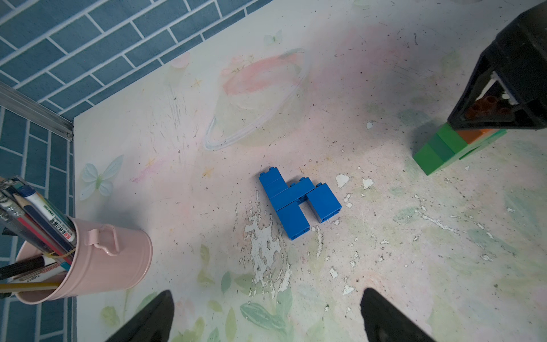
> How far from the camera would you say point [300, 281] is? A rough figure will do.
Close to 26 centimeters.
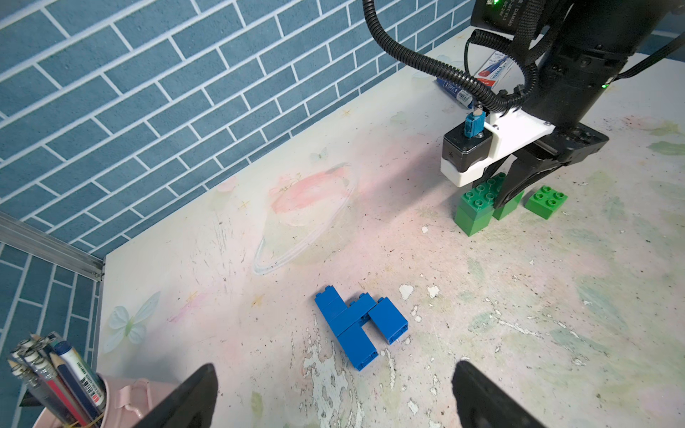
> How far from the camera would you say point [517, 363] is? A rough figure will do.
Close to 26 centimeters.
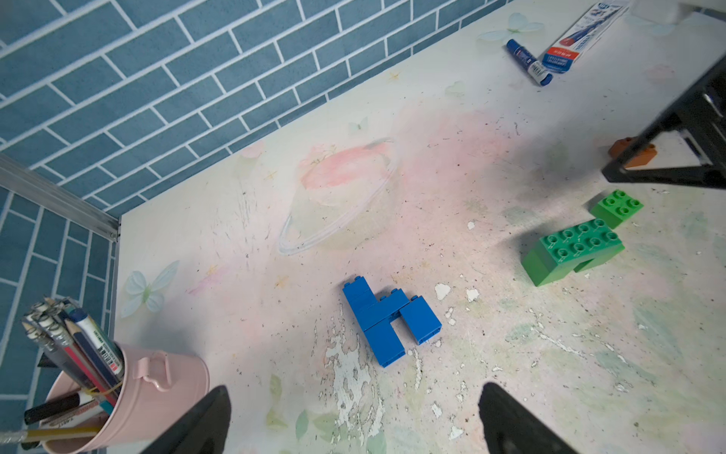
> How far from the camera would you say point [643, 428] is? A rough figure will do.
Close to 23 centimeters.
